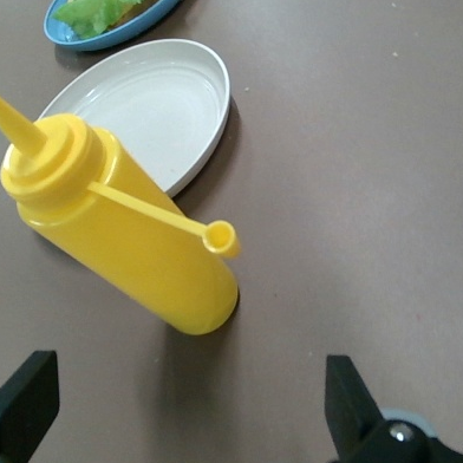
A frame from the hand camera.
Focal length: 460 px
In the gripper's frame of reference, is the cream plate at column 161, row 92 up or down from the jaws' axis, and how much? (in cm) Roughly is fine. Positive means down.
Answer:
-12
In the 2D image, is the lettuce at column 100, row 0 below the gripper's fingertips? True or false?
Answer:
False
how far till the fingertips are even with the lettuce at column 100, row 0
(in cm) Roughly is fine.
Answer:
35
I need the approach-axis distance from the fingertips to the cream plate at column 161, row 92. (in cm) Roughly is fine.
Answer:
25
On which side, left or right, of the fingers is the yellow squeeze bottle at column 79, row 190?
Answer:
left
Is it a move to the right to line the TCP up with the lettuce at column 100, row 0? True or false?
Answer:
False
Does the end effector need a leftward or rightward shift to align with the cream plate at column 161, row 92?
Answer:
left
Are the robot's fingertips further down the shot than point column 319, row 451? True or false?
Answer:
False
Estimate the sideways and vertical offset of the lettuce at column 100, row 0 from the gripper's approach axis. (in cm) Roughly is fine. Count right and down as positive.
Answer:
(-12, -23)
